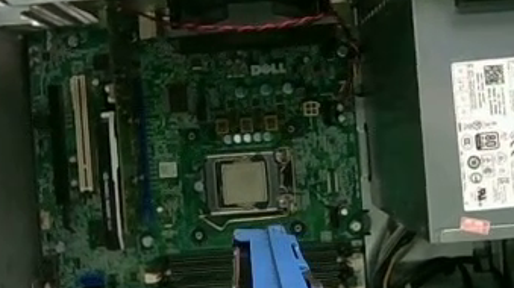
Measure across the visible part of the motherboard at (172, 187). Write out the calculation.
True size ≈ 24.1 cm
Edge pixels: (39, 197), (359, 175)
Apparent size = √((359 - 39)² + (197 - 175)²) = 321 px
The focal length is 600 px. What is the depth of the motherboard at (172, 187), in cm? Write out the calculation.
Distance from the camera = focal length · true size / apparent size = 600 · 24.1 / 321 = 45.0 cm
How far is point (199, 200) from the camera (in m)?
0.449
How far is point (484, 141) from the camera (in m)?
0.310
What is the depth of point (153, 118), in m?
0.451
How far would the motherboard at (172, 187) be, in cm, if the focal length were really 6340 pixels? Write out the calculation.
Distance from the camera = focal length · true size / apparent size = 6340 · 24.1 / 321 = 476.0 cm
